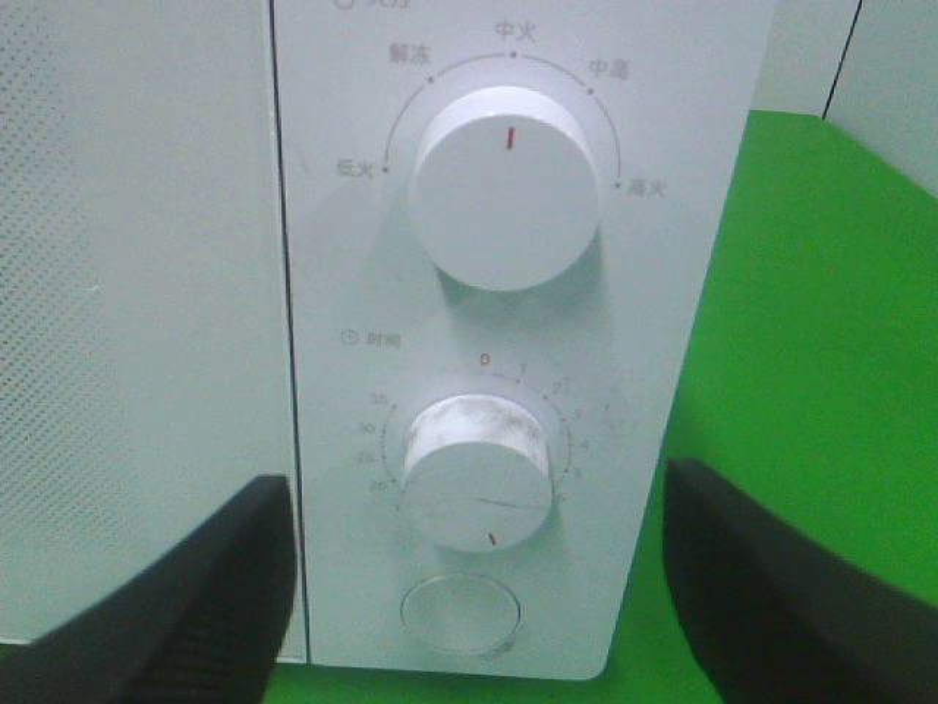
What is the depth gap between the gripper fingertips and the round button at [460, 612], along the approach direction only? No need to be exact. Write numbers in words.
seven centimetres
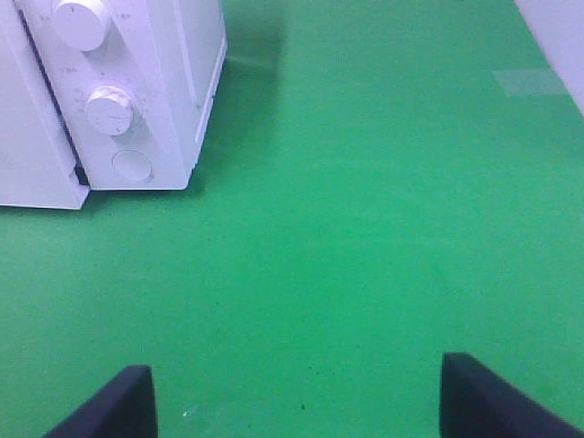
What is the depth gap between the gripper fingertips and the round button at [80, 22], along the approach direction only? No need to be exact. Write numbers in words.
thirty-three centimetres
